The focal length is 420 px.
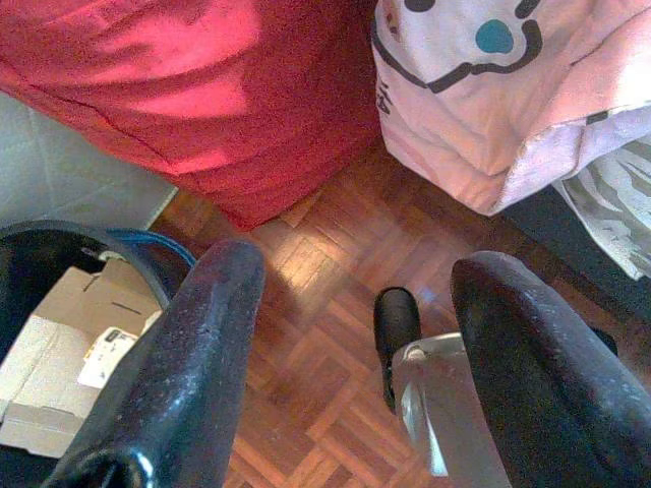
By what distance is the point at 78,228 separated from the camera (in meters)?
0.41

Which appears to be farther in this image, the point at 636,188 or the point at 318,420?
the point at 318,420

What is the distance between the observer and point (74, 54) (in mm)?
248

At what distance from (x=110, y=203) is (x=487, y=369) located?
592 mm

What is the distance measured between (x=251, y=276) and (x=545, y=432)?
6.0 cm

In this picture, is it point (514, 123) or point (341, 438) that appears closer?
point (514, 123)

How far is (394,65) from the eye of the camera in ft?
1.15

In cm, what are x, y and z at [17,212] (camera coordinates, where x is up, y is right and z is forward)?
(3.3, -34.1, 45.3)

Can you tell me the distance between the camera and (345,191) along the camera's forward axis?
66.4 cm

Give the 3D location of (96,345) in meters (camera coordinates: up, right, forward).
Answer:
(-0.135, -0.300, 0.533)

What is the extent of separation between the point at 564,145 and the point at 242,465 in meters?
0.65

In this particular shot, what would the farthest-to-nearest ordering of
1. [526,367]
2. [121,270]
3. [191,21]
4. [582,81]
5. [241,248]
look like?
[121,270]
[191,21]
[582,81]
[241,248]
[526,367]

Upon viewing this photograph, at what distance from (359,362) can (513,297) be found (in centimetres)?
60.1

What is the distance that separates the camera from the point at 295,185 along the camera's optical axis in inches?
22.71

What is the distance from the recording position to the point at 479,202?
14.50 inches

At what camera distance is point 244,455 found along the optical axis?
65.9 cm

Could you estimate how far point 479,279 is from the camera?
89 millimetres

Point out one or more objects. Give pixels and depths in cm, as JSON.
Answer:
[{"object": "brown parquet floor", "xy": [326, 296], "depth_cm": 66.1}, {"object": "cardboard box", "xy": [61, 346], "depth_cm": 51.1}]
